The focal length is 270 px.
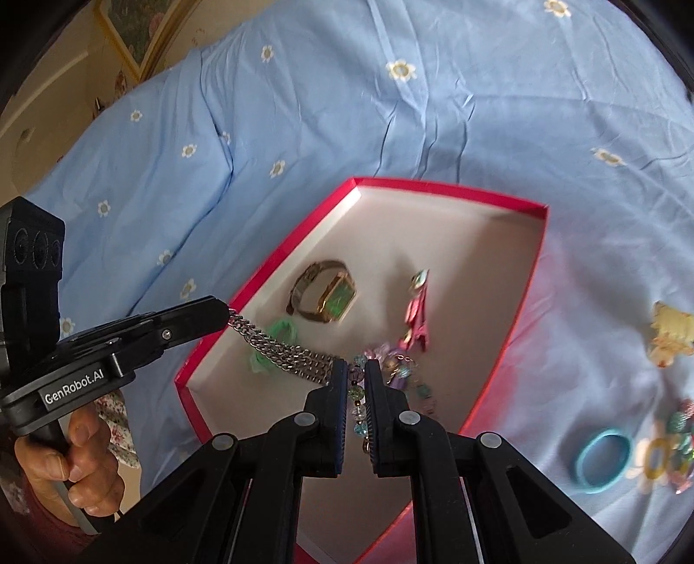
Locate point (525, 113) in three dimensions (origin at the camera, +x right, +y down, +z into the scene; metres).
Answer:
(0.238, -0.254, 0.243)

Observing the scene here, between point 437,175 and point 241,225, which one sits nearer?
point 437,175

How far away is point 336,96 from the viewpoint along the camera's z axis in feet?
1.257

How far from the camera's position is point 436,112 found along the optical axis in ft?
1.051

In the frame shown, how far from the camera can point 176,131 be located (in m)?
0.547

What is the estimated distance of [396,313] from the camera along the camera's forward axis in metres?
0.190

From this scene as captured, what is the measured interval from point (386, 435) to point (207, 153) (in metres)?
0.803

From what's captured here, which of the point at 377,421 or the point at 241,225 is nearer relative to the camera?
the point at 377,421

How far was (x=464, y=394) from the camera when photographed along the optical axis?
5.29 inches

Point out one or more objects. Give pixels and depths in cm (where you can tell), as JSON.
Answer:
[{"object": "silver chain", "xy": [278, 349]}, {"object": "red box", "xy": [447, 189], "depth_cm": 21.6}, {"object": "blue ring", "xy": [603, 460]}, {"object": "green hair tie", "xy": [284, 328]}, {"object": "pink clip", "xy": [419, 313], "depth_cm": 16.6}, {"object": "yellow clip", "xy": [670, 332]}]

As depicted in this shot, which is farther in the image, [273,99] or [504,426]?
[273,99]

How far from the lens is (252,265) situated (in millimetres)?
332

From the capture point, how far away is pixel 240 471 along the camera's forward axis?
0.062 metres

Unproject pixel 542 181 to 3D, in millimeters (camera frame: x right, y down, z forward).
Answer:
(183, -113, 192)

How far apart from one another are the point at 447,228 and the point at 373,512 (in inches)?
8.63

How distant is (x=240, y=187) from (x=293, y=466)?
0.663m

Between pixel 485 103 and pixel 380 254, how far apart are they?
298mm

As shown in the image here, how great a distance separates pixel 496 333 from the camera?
14.7 cm
